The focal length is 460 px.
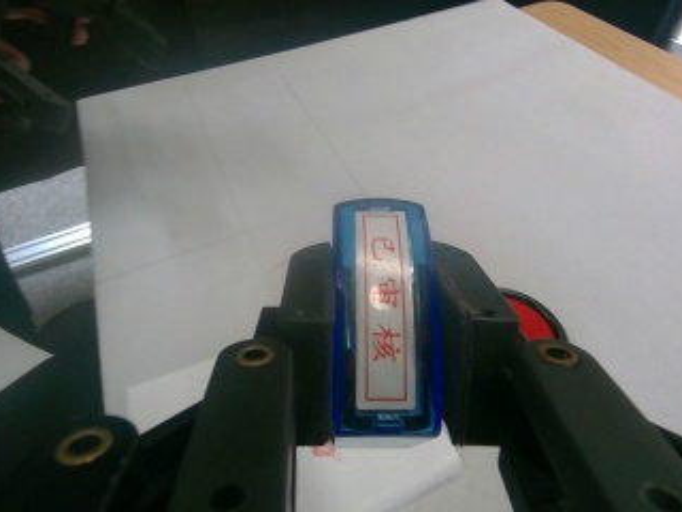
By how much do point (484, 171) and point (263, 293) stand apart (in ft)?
0.638

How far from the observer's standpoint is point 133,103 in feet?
1.481

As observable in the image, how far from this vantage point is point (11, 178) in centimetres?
114.5

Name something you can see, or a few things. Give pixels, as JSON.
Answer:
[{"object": "blue stamp", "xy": [382, 321]}]

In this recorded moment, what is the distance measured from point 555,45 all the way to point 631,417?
0.517 m

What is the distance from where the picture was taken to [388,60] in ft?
1.565

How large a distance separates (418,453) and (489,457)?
3.3cm

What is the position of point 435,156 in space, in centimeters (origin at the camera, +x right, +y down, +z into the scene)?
(7.6, -8.0, 37.4)

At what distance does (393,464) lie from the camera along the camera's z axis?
0.223 meters

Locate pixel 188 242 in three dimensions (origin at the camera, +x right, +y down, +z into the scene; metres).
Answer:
(-0.108, -0.010, 0.329)

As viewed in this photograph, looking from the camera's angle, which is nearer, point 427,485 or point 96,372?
point 427,485

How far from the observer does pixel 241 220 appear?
0.340 metres

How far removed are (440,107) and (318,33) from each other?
0.810 metres

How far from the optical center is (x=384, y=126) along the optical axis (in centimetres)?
40.4

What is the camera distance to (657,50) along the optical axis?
488mm

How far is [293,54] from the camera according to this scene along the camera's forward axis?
0.498 meters

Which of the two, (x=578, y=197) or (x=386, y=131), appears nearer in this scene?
(x=578, y=197)

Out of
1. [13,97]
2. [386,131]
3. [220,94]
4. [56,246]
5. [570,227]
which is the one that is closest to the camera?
[13,97]
